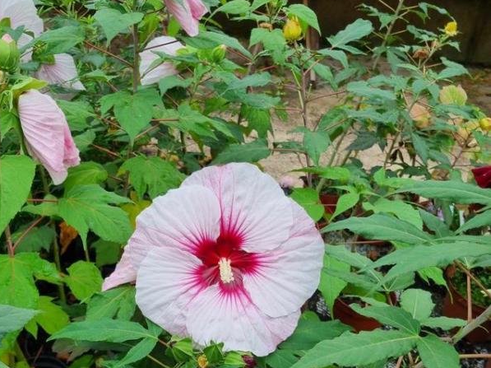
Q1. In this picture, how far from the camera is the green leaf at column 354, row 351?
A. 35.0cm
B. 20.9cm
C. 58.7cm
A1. C.

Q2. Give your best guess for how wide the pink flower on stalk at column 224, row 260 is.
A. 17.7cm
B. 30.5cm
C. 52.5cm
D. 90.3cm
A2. A.

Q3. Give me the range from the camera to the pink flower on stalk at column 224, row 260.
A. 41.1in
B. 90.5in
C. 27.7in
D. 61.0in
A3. C.

